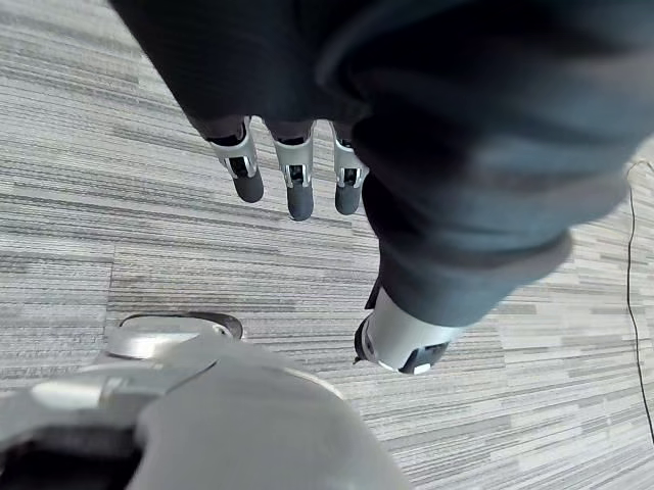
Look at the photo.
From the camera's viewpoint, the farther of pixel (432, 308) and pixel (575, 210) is pixel (432, 308).
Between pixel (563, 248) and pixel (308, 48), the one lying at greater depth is pixel (563, 248).
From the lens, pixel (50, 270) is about 45.9 cm away.
